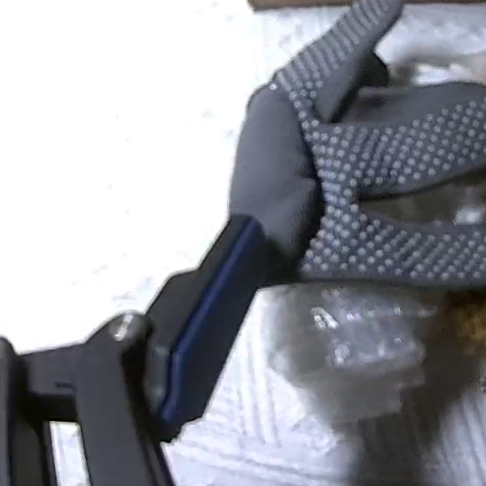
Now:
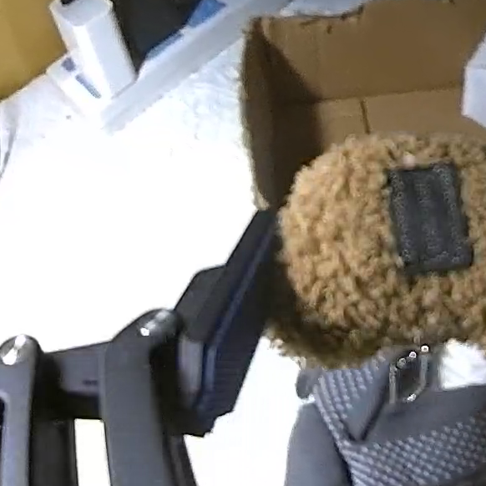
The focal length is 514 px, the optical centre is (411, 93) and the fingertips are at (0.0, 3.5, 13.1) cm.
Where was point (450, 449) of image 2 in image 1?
[435, 142]
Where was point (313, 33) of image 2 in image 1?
out of view
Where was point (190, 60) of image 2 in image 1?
out of view
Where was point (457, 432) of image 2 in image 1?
[442, 122]
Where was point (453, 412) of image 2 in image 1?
[436, 104]
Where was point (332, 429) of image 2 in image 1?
[298, 108]
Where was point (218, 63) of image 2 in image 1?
out of view
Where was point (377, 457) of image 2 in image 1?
[351, 141]
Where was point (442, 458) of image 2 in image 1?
[426, 151]
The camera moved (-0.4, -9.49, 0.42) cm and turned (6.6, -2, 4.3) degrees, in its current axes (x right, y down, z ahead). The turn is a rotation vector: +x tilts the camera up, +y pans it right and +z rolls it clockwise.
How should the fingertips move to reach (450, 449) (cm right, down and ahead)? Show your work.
Same point in image 1: (435, 142)
Lens distortion: too large to triangulate
Depth ≈ 14.8 cm
Right of the camera ≈ 1.4 cm
Down from the camera ≈ 12.5 cm
Offset = (right, down, depth) − fingertips = (1.4, 12.5, 14.8) − (0.0, 3.5, 13.1) = (1.4, 9.0, 1.7) cm
Would the fingertips close on that exact spot? no
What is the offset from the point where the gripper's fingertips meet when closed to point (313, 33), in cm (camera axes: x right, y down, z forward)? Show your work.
Same point in image 1: out of view, so can't triangulate
Depth ≈ 28.2 cm
Right of the camera = (x − centre x) × depth ÷ focal length = (313 − 411) × 28.2 ÷ 514 = -5.4 cm
Down from the camera = (y − centre y) × depth ÷ focal length = (33 − 93) × 28.2 ÷ 514 = -3.3 cm
Offset = (right, down, depth) − fingertips = (-5.4, -3.3, 28.2) − (0.0, 3.5, 13.1) = (-5.4, -6.8, 15.1) cm
Would the fingertips close on that exact spot? no
